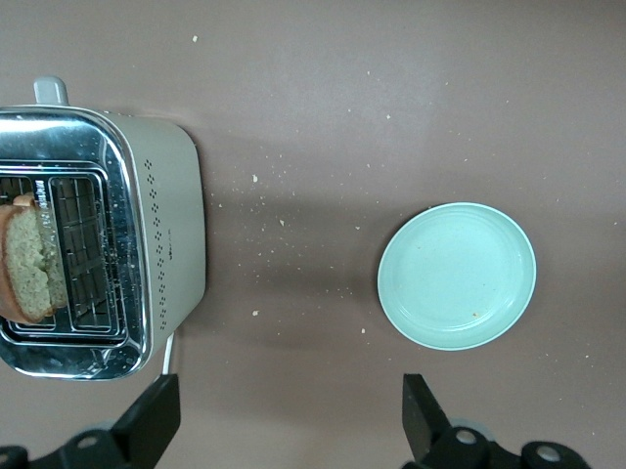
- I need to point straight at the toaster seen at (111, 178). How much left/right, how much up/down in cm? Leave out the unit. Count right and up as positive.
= (-15.5, +9.8)
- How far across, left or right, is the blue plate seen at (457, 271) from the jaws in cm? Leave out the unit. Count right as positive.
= +19.5
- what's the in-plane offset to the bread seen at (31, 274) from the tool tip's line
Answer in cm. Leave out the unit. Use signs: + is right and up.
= (-22.5, +2.0)
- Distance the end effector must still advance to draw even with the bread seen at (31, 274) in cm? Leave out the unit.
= 14.8
